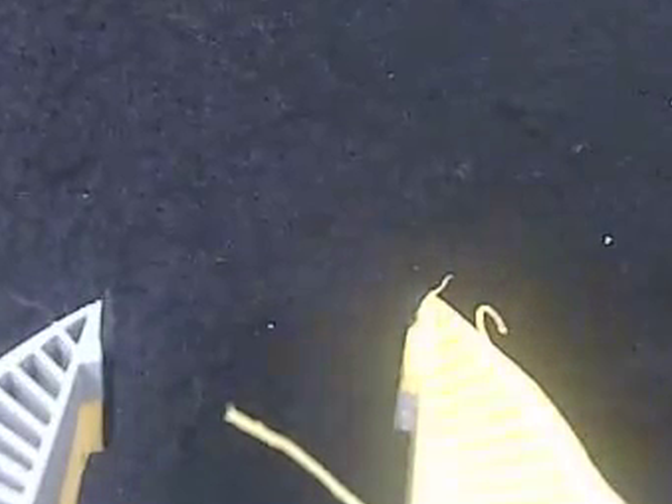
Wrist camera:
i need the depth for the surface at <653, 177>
22.8 centimeters.
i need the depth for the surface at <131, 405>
17.7 centimeters.
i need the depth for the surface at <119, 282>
18.6 centimeters.
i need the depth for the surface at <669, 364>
20.9 centimeters.
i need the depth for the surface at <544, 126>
22.7 centimeters.
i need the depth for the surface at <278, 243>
19.8 centimeters.
